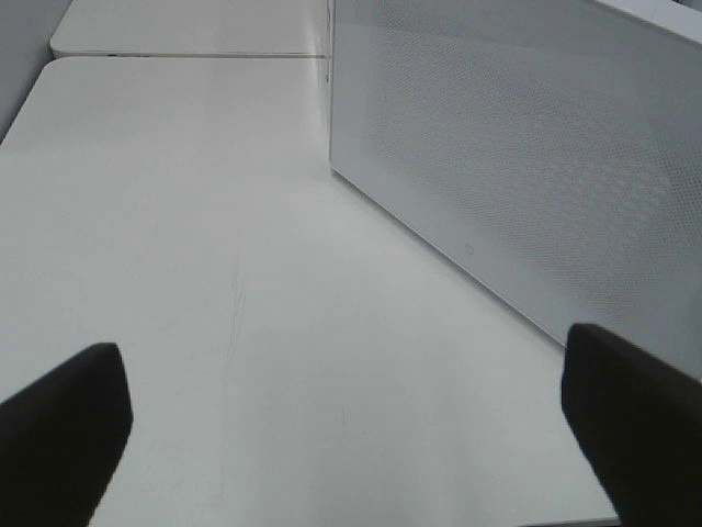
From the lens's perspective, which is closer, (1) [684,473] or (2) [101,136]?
(1) [684,473]

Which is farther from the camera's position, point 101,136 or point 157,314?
point 101,136

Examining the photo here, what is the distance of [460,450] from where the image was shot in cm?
36.5

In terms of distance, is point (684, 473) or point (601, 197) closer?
point (684, 473)

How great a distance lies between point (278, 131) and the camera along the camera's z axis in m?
0.59

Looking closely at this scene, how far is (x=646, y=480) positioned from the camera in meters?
0.09

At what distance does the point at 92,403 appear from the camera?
0.10m

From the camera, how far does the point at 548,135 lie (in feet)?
1.06

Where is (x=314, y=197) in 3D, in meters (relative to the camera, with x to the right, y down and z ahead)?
(-0.034, -0.041, 0.521)

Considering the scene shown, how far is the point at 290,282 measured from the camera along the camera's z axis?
1.484 feet

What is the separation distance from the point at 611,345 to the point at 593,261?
0.26 m

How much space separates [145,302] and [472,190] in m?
0.27

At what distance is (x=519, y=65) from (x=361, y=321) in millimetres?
220

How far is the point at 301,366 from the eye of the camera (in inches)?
15.82

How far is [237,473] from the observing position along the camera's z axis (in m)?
0.35

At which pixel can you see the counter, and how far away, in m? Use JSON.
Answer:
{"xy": [218, 276], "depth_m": 0.454}

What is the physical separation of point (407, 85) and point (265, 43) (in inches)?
14.60

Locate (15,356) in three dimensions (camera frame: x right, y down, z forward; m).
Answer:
(-0.243, 0.085, 0.399)
